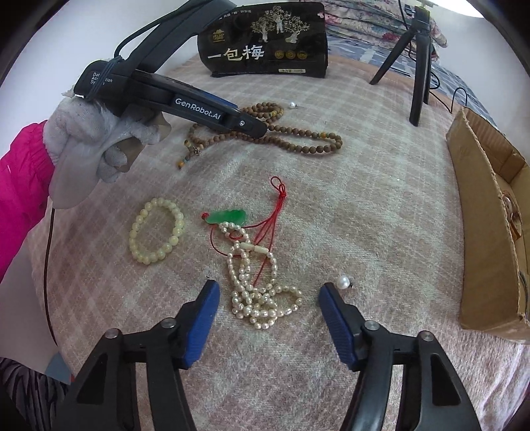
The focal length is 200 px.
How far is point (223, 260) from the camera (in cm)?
13.6
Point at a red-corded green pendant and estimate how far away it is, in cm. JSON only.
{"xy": [232, 216], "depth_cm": 14.8}
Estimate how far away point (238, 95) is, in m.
0.247
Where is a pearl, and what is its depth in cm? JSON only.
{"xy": [343, 281], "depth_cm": 11.9}
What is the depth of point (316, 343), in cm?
10.5
